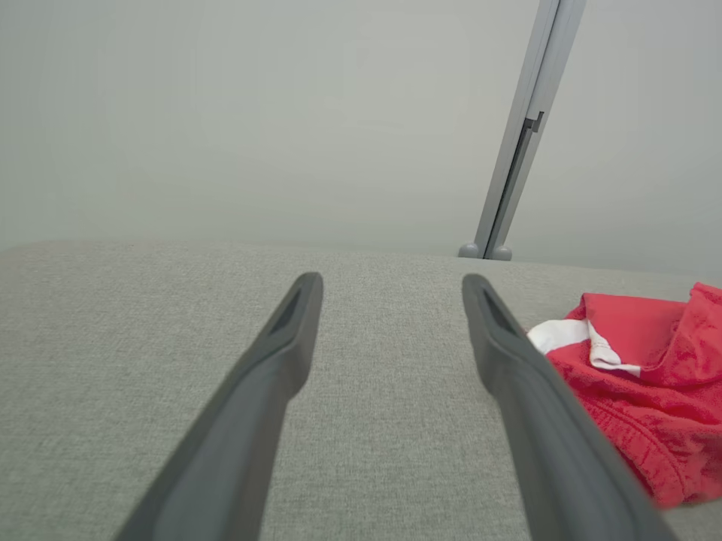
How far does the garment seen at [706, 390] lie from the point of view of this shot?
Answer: Approximately 198 mm
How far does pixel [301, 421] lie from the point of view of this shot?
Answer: Approximately 227 mm
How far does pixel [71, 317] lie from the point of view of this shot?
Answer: Approximately 300 mm
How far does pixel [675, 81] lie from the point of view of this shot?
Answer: Approximately 541 mm
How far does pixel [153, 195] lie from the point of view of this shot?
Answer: Approximately 691 mm
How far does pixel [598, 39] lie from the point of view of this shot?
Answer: Approximately 520 mm
